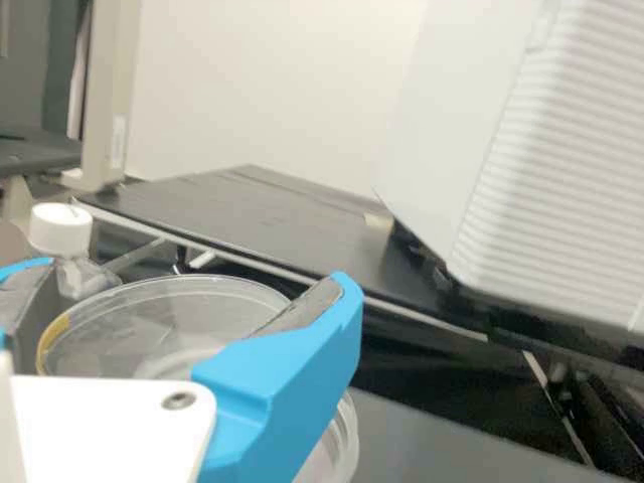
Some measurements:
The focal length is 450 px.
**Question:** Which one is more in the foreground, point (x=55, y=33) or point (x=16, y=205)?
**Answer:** Point (x=16, y=205).

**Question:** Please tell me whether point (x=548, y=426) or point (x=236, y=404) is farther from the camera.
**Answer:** Point (x=548, y=426).

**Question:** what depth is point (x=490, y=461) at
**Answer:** 20.1 cm.

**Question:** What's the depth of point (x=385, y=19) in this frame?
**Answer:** 94.9 cm.

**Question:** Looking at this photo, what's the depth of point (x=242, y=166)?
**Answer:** 97.1 cm.

